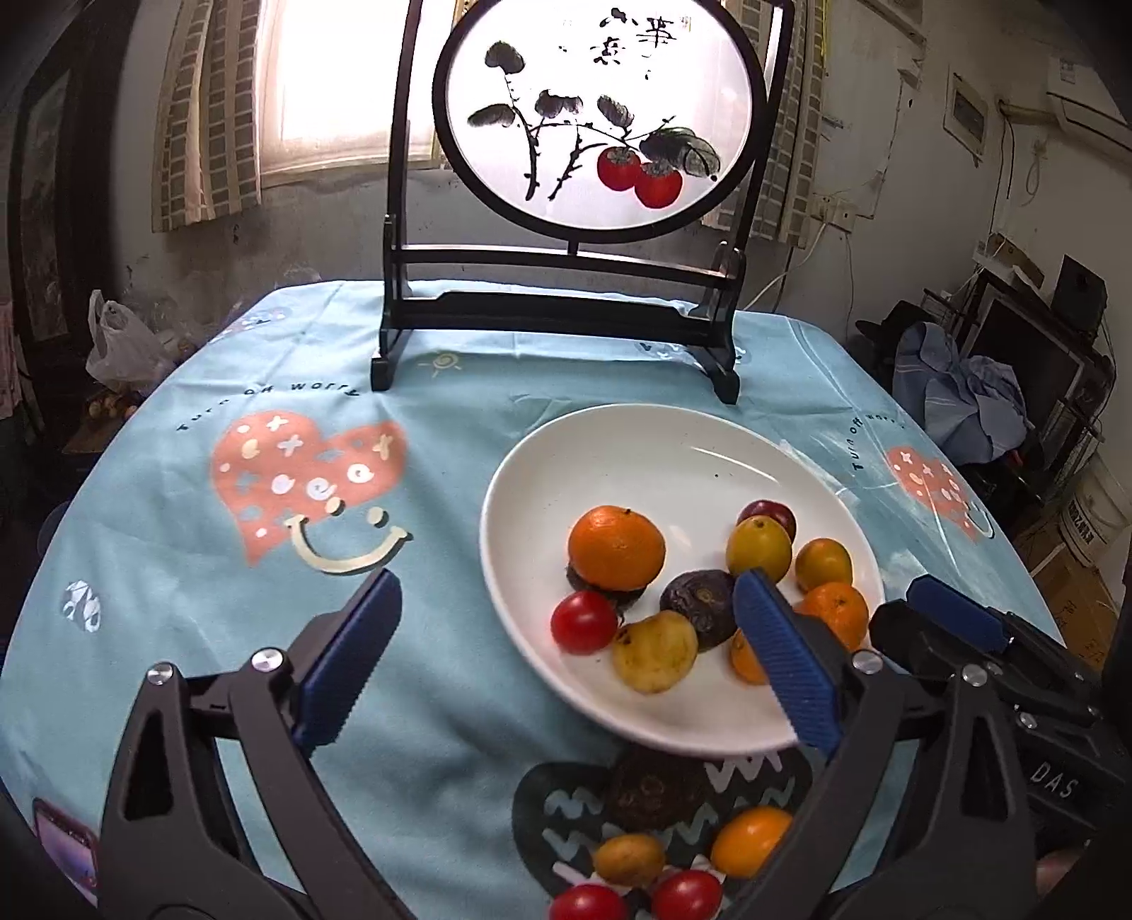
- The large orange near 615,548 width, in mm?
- Roughly 44 mm.
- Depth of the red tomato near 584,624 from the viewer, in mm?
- Roughly 185 mm.
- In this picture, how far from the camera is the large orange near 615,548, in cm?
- Roughly 18.3 cm.
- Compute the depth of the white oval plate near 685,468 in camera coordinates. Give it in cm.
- Roughly 32.1 cm.
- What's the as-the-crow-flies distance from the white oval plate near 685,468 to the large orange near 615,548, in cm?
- Roughly 15.8 cm.
